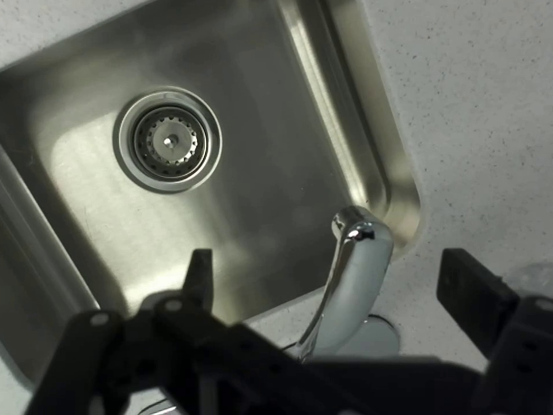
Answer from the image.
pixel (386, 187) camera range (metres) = 0.469
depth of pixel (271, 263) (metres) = 0.516
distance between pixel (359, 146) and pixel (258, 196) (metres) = 0.128
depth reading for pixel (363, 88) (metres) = 0.409
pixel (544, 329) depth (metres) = 0.108
